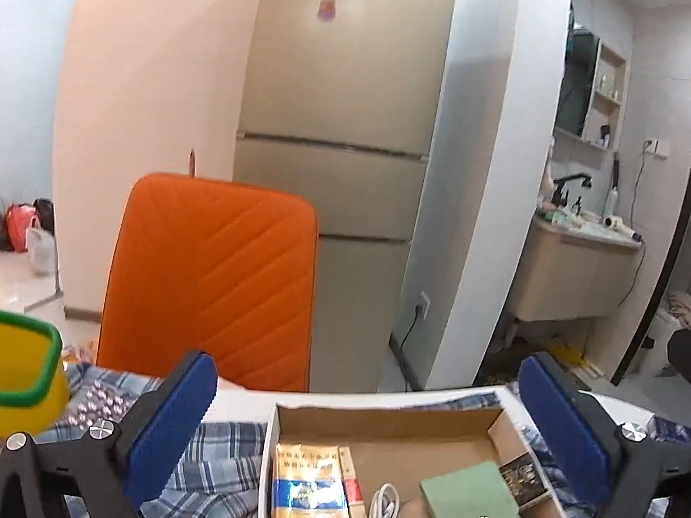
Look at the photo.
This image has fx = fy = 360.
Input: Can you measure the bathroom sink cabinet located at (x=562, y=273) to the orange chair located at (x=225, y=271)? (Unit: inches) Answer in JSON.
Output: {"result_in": 51.1}
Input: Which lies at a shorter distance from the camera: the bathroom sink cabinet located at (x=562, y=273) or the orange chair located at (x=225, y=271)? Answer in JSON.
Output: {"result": "orange chair"}
